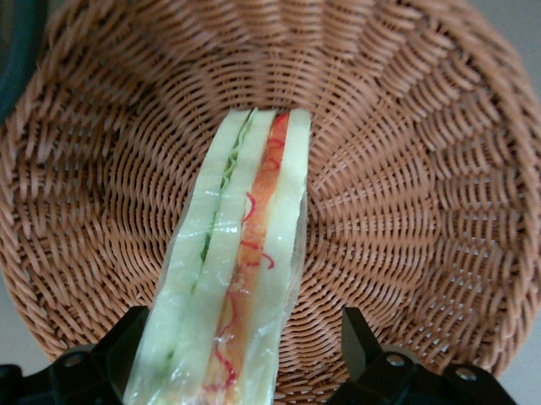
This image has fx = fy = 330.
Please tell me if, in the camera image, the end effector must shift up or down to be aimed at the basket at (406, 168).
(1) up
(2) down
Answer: 1
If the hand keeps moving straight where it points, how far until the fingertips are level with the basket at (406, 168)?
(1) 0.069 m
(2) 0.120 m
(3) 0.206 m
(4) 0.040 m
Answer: 4
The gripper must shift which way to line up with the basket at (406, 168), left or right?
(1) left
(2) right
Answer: 2
